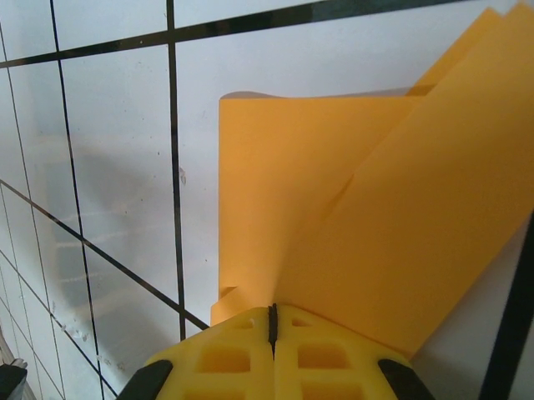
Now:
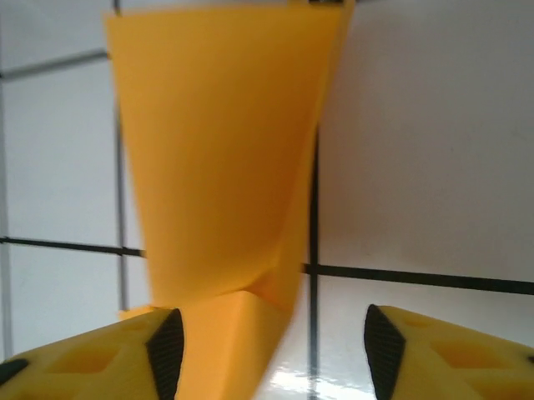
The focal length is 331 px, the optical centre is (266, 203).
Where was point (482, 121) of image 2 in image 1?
out of view
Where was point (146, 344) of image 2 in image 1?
on the gripper
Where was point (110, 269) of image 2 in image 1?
[170, 323]
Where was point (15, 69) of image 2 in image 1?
[70, 46]
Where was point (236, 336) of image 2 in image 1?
out of view
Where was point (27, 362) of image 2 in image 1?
on the gripper
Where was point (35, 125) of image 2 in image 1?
[93, 123]
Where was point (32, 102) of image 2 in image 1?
[88, 92]
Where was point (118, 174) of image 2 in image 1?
[175, 218]
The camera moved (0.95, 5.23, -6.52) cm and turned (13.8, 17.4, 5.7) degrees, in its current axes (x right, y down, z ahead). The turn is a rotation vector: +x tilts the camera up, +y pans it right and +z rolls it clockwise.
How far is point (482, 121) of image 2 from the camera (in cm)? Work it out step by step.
Same point in image 1: out of view, so can't triangulate
Depth by eye ≈ 10.4 cm
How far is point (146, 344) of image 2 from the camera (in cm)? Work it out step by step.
Same point in image 1: it moves with the camera, so can't triangulate
Depth by eye ≈ 7.0 cm
